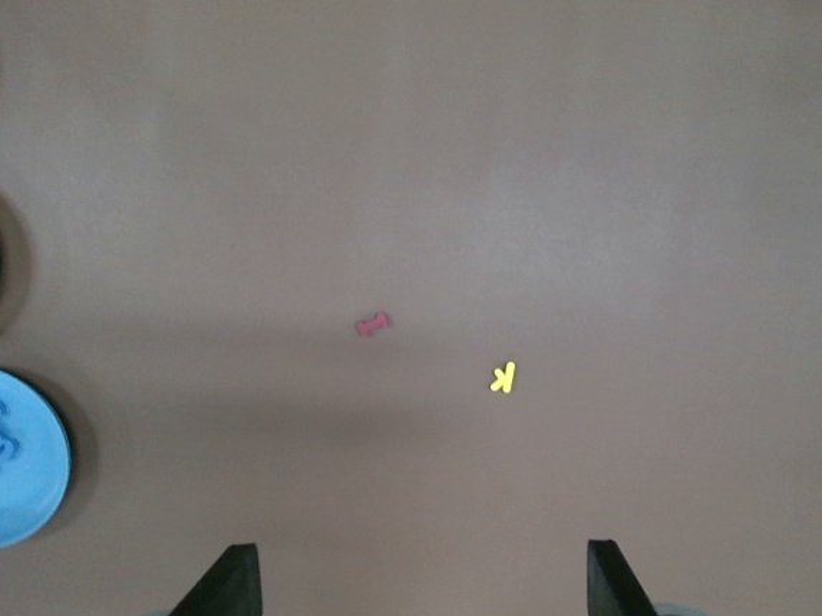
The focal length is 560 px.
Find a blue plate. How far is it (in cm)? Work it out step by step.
Location: (33, 437)
Endpoints: (35, 391), (35, 531)
Size in the image = 531 - 391 = 140 px
Physical size ~ 14.9 cm
Depth = focal length * physical size / size in the image = 560 * 14.9 / 140 = 59.6 cm
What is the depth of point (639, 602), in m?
0.114
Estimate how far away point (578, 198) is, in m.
0.584
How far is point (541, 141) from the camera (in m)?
0.575
